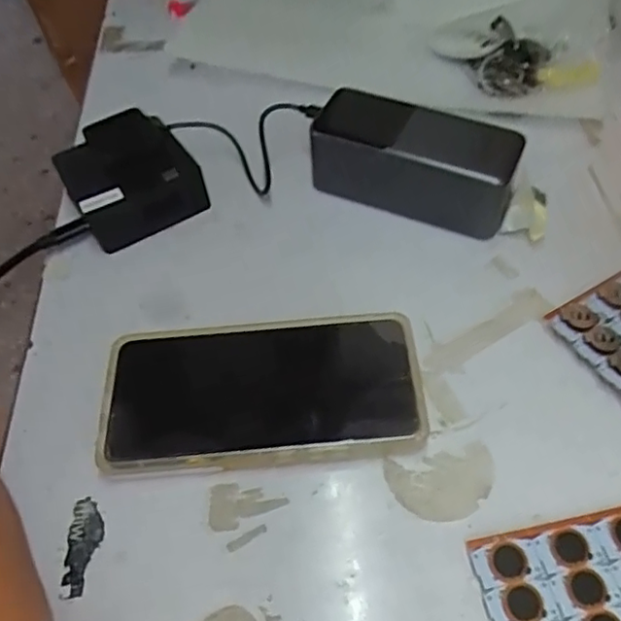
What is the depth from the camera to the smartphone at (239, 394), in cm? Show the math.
Edge pixels: (100, 413), (423, 388)
Actual size parallel to the image plane: about 17.4 cm
Size in the image = sqrt((423 - 100)^2 + (413 - 388)^2) = 324 px
Focal length: about 610 px
Depth = focal length * actual size / size in the image = 610 * 17.4 / 324 = 32.8 cm
